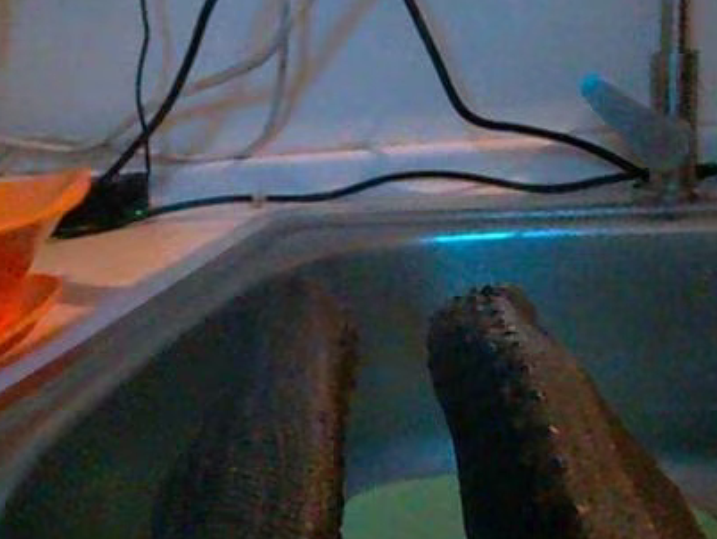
Tell me the distance from the camera to the point at (275, 41). [cm]
52.8
What's the camera depth reading for the point at (605, 193)? [cm]
46.6
The point at (543, 247) to the point at (31, 505), how far? [cm]
30.9
